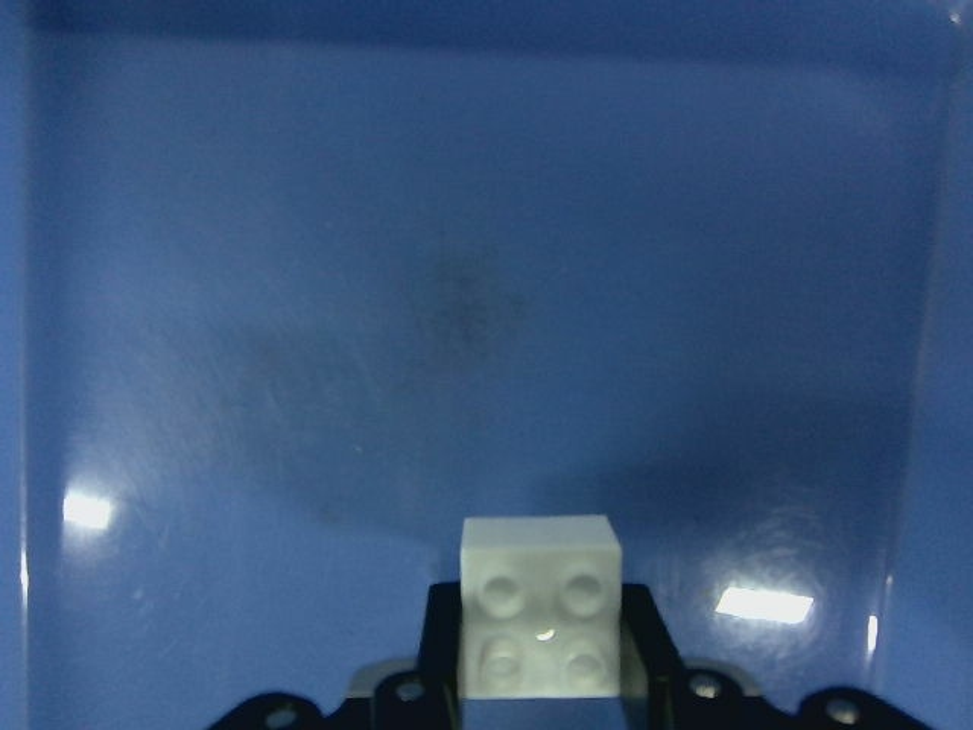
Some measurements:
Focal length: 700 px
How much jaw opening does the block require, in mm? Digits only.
32
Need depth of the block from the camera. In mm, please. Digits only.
145
